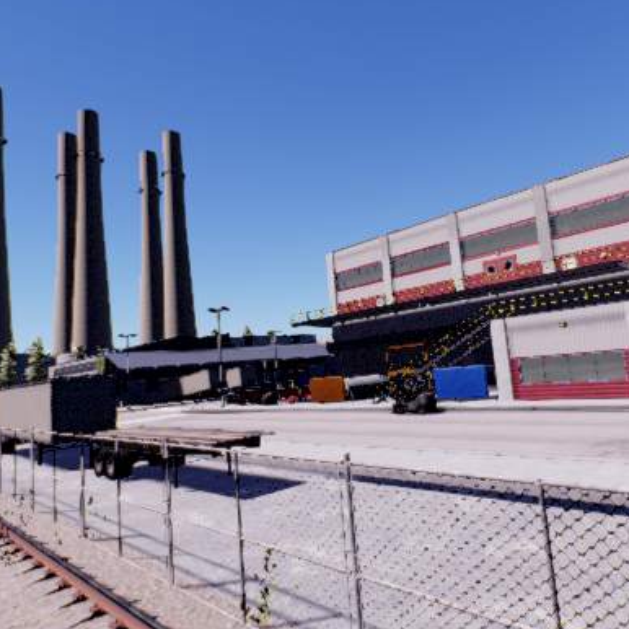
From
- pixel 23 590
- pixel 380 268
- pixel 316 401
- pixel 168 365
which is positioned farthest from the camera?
pixel 168 365

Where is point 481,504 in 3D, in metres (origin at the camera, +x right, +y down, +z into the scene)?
(3.84, 4.29, 11.62)

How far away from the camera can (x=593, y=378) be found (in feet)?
87.1

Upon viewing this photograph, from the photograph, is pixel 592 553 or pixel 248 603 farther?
pixel 592 553

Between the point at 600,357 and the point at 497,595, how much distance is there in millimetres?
22986

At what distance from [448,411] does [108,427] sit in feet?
57.5

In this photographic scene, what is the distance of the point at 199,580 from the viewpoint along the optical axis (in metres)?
8.48

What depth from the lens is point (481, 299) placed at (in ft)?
134

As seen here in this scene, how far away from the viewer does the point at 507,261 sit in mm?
38939

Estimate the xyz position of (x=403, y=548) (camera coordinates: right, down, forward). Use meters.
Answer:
(1.67, 4.24, 9.54)

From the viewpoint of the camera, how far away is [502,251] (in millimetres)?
39344

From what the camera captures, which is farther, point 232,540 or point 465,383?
point 465,383

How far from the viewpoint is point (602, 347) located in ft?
85.5

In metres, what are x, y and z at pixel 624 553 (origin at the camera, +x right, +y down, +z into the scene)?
(5.00, 3.83, 7.98)

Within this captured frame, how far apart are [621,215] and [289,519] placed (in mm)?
31234

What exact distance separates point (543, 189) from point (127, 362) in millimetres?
58534

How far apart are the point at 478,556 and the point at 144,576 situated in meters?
5.43

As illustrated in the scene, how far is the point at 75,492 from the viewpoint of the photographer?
18238mm

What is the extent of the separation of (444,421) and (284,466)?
9.93m

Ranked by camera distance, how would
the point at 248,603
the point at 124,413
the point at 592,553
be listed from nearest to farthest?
the point at 248,603 → the point at 592,553 → the point at 124,413

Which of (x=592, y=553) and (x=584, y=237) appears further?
(x=584, y=237)

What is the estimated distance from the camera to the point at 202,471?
20235 millimetres

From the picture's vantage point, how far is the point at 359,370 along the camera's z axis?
52058 millimetres
